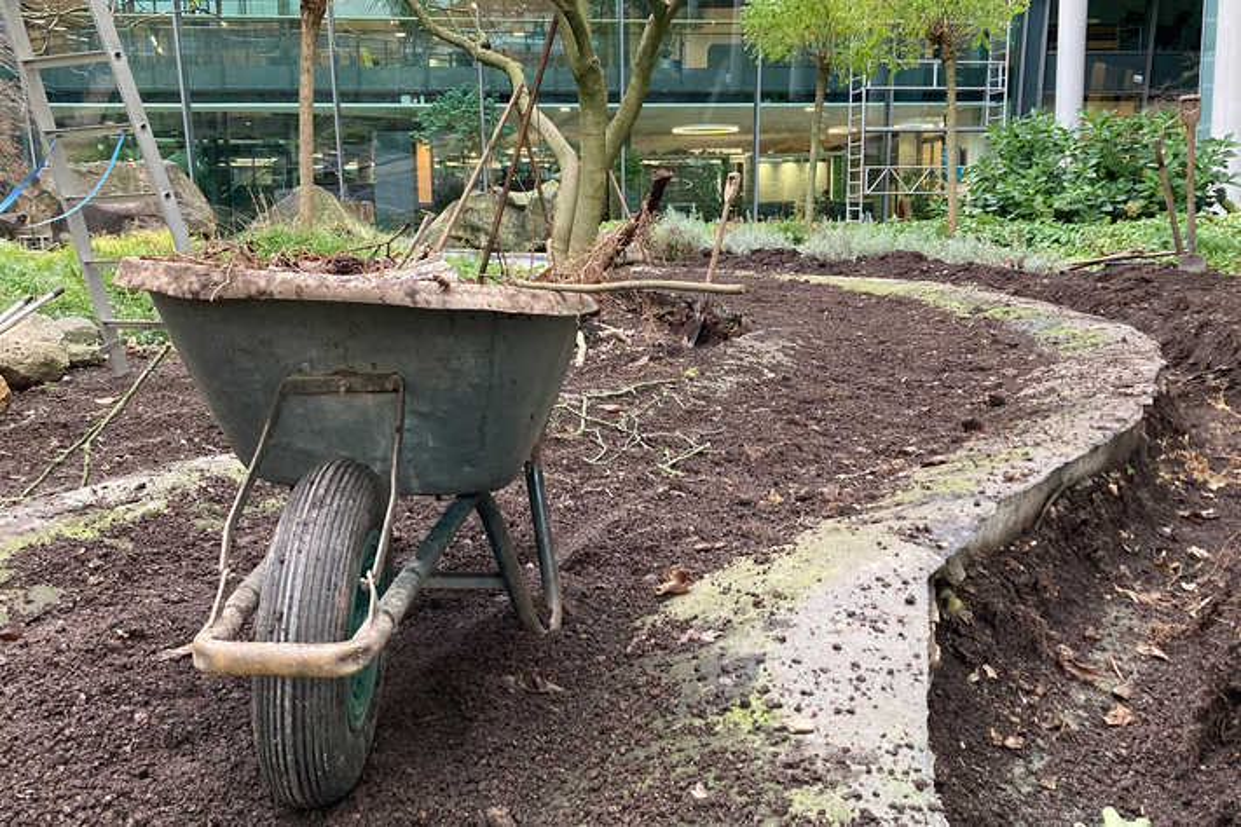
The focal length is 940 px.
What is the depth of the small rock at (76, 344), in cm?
556.6
